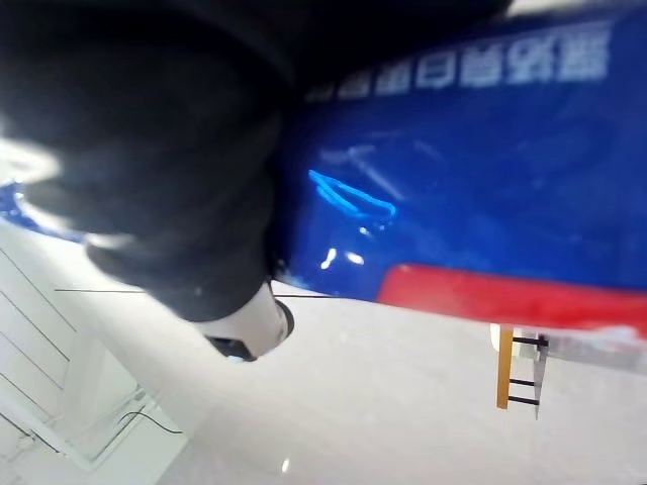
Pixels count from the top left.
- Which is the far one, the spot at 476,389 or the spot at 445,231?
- The spot at 476,389 lies farther out.
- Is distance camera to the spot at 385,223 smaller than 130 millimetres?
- Yep
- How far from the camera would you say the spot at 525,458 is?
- The camera is 630 millimetres from the spot at 525,458.
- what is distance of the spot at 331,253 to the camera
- 75 millimetres or so.
